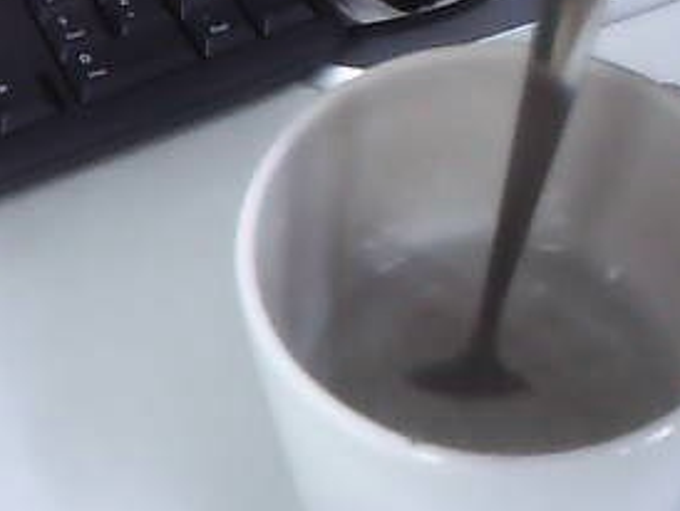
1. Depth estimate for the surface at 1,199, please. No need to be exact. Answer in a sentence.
The estimated depth of the surface at 1,199 from the camera is 0.34 meters.
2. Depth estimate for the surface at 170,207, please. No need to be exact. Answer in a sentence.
The estimated depth of the surface at 170,207 from the camera is 0.34 meters.
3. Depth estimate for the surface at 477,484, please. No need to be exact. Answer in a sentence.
The estimated depth of the surface at 477,484 from the camera is 0.15 meters.
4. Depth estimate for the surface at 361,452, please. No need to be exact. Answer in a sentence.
The estimated depth of the surface at 361,452 from the camera is 0.16 meters.
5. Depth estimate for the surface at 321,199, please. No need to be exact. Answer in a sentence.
The estimated depth of the surface at 321,199 from the camera is 0.20 meters.
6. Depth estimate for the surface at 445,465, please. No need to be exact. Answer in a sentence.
The estimated depth of the surface at 445,465 from the camera is 0.15 meters.
